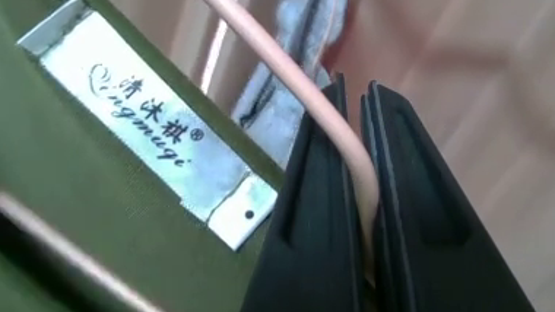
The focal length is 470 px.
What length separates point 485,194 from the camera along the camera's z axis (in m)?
0.695

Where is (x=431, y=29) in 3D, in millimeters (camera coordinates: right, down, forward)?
(199, -162, 588)

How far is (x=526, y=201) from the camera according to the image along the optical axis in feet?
2.190

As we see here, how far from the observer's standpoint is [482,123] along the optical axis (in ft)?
2.100

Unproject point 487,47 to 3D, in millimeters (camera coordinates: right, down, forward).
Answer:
(270, -139, 581)

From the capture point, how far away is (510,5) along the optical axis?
1.778ft

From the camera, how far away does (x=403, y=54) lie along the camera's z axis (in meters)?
0.627

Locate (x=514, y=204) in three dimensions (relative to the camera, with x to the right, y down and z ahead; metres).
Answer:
(0.351, 0.073, 0.679)

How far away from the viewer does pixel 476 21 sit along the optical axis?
56.5cm

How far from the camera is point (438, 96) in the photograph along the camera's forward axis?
2.125 feet

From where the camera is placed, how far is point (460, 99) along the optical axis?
63.8 centimetres

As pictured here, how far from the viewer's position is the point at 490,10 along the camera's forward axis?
0.553 m
